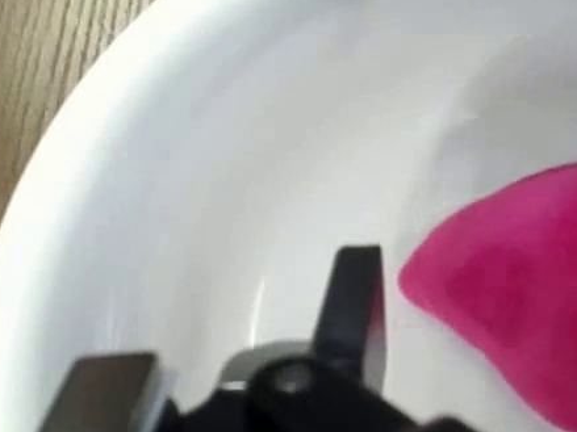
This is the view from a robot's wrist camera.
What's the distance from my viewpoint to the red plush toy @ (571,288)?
Looks like 0.20 m.
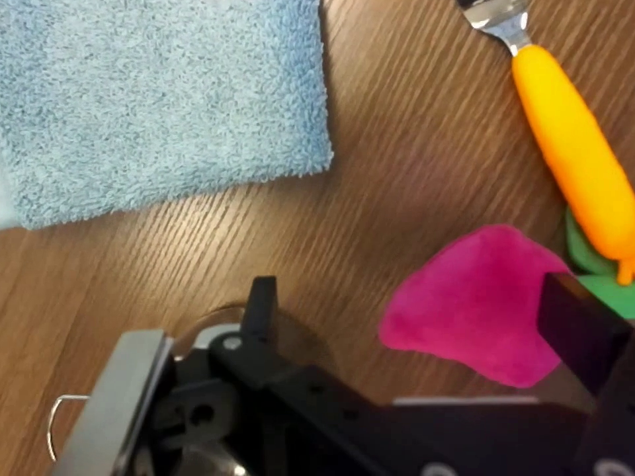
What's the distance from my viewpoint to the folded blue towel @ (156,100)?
Looks like 0.20 m.
